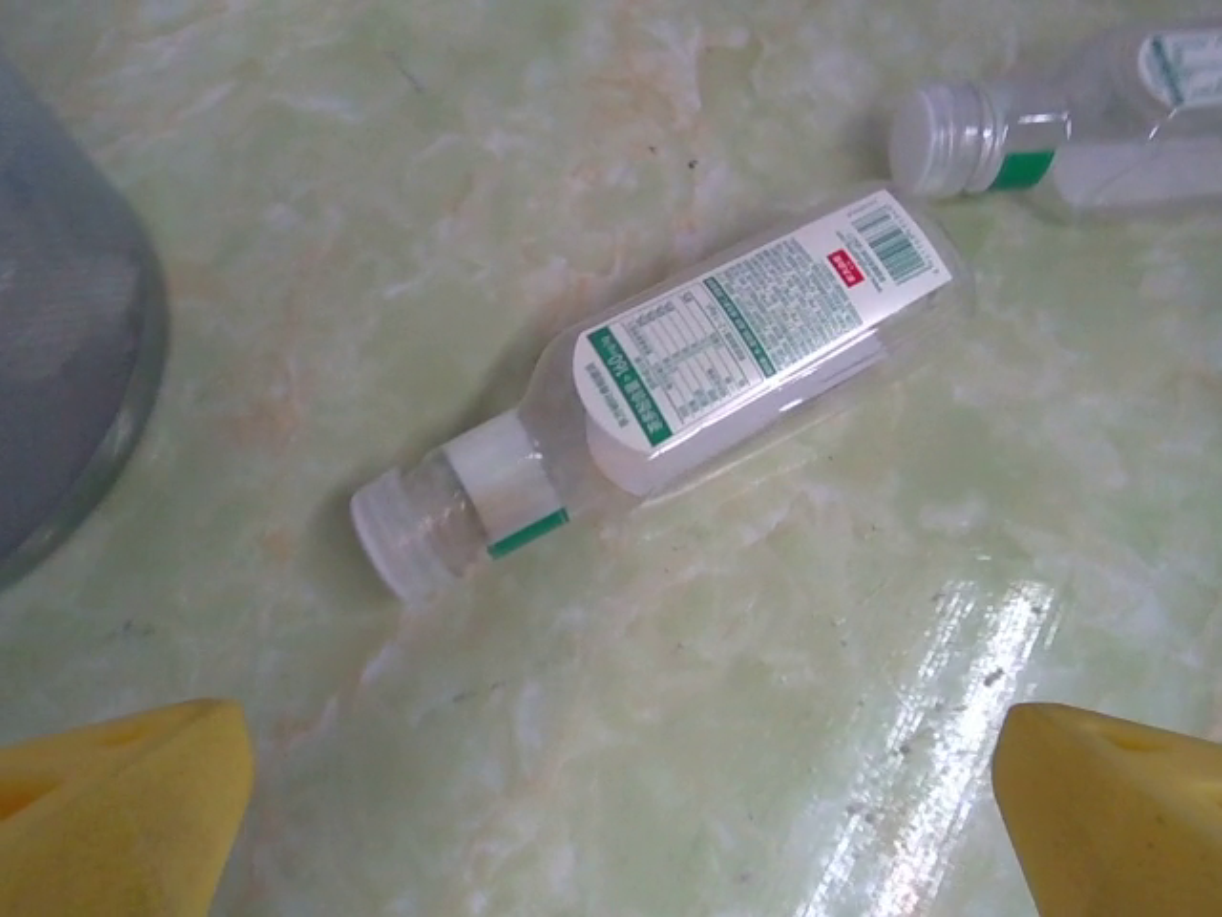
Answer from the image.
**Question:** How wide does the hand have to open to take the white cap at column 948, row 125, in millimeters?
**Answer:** My estimate is 39 millimeters.

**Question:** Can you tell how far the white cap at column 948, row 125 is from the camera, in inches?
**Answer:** Roughly 10.5 inches from the viewpoint.

